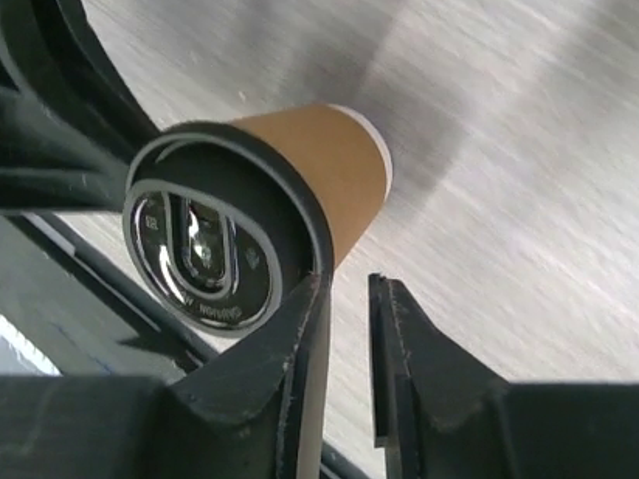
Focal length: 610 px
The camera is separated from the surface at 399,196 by 11.5 inches.
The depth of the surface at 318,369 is 4.4 inches.
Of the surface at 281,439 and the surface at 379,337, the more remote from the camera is the surface at 379,337.
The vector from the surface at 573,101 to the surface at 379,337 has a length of 6.8 inches.
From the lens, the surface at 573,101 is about 9.2 inches away.
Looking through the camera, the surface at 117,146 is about 9.4 inches away.
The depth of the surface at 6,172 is 9.3 inches.
